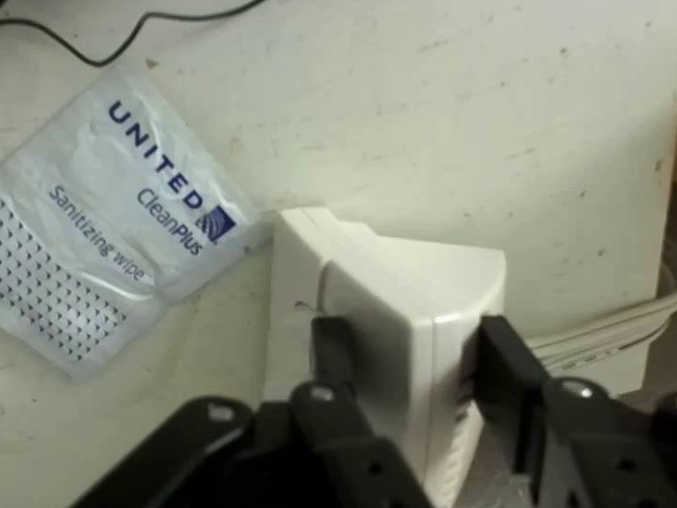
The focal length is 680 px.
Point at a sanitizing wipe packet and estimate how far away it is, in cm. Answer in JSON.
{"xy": [106, 220], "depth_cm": 18.8}
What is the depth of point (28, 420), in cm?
22.2
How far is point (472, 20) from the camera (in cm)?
18.7
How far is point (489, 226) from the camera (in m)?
0.217
